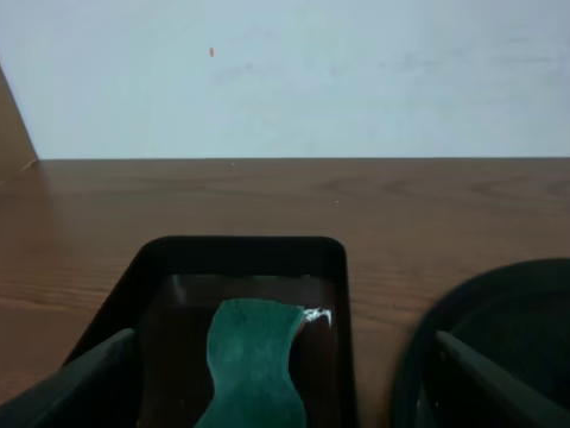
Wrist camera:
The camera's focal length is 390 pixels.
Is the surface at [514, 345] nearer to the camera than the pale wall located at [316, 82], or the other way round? Measured from the camera, the closer of the pale wall located at [316, 82] and the surface at [514, 345] is the surface at [514, 345].
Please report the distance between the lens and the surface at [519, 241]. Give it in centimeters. From where the picture was taken, the surface at [519, 241] is about 39.8 centimeters away.
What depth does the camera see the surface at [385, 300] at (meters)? The estimated depth of the surface at [385, 300] from the camera is 0.343 meters.
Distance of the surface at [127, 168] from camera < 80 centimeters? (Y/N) Y
